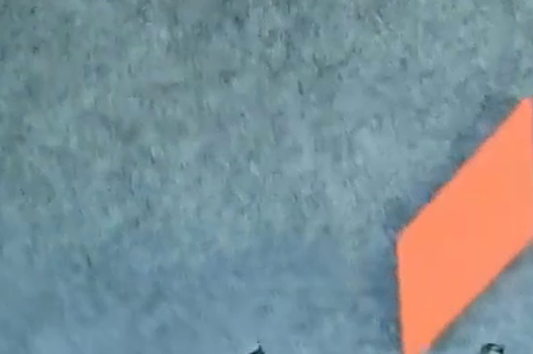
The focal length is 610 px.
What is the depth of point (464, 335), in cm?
17.0
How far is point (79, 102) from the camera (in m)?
0.183
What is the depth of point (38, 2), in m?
0.182
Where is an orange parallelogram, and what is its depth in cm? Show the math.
Pixel: (470, 230)
Edge pixels: (432, 197), (506, 266)
Size in pixels = √((506 - 432)² + (266 - 197)²) = 101 px
True size ≈ 2.6 cm
Distance = focal length × true size / size in pixels = 610 × 2.6 / 101 = 15.7 cm
